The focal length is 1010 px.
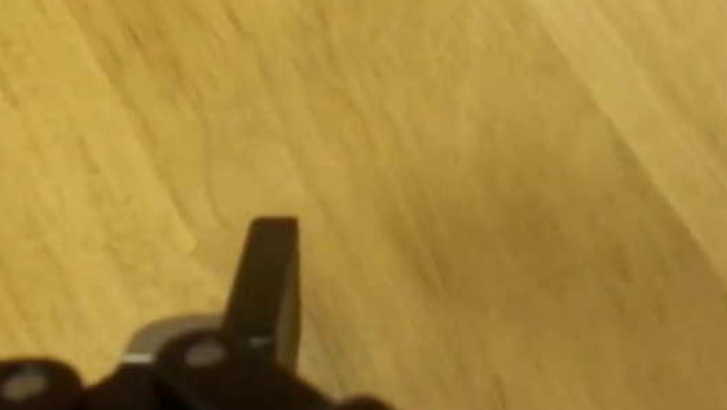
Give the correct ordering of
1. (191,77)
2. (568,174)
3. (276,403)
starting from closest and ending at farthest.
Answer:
(276,403)
(568,174)
(191,77)

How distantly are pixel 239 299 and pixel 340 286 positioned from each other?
0.164 feet

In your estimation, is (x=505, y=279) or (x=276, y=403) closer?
(x=276, y=403)

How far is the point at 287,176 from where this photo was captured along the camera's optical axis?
0.18 meters

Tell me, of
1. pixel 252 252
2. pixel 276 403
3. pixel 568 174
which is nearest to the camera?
pixel 276 403

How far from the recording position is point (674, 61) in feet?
0.51

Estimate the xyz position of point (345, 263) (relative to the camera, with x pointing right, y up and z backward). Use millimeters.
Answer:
(-3, -10, -179)

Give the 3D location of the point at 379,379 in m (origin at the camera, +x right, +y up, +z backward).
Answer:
(0.003, -0.030, -0.176)

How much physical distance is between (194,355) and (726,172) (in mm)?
86

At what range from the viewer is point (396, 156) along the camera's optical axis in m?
0.17

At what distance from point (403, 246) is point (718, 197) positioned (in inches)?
2.06

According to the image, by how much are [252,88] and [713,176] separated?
83 mm

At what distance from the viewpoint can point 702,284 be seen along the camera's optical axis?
6.08 inches

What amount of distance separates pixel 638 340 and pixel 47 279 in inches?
4.60

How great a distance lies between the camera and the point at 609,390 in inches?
6.31

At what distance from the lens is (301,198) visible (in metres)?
0.18

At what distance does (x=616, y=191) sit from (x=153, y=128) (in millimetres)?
90

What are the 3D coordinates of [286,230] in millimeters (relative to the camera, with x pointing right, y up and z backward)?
(-11, -4, -150)

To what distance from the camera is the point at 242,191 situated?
18.8 cm

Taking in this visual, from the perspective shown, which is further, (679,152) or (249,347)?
(679,152)

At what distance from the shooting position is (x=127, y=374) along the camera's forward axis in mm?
122

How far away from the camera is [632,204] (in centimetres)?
15.9

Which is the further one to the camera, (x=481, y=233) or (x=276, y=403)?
(x=481, y=233)
